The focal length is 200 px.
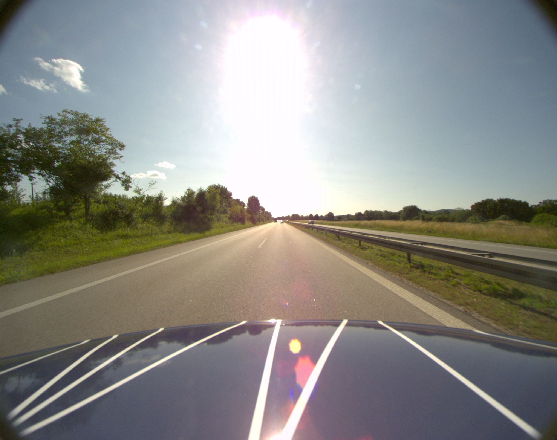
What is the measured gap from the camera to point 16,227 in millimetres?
9443

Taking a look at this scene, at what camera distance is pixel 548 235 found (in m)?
16.1

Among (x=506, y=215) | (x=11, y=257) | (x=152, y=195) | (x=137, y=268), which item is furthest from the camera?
(x=506, y=215)

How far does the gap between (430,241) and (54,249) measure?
75.5ft

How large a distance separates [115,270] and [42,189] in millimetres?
10855

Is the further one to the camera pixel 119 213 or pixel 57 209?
pixel 119 213

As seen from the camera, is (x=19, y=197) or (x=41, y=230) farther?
(x=19, y=197)

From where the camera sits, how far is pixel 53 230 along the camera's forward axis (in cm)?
1091

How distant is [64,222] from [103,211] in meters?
2.91

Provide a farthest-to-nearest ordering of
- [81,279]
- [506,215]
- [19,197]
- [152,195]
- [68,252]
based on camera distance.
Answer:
[506,215] > [152,195] > [19,197] > [68,252] > [81,279]

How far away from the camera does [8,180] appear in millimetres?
8257

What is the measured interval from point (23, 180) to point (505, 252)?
23590 mm

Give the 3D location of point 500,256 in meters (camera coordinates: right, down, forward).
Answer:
(9.84, 1.52, 8.72)

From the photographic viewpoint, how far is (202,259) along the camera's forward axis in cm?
868

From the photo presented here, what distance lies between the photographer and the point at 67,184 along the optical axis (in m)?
11.7

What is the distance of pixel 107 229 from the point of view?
46.4 feet

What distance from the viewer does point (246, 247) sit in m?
12.3

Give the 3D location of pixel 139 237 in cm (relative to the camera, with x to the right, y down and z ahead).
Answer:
(-1130, 125, 1575)

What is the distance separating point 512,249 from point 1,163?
2516 centimetres

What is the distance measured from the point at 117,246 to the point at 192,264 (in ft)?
28.9

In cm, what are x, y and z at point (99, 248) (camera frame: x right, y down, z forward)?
(-1083, 156, 1177)

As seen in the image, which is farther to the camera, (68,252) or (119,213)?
(119,213)

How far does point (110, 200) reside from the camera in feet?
59.4
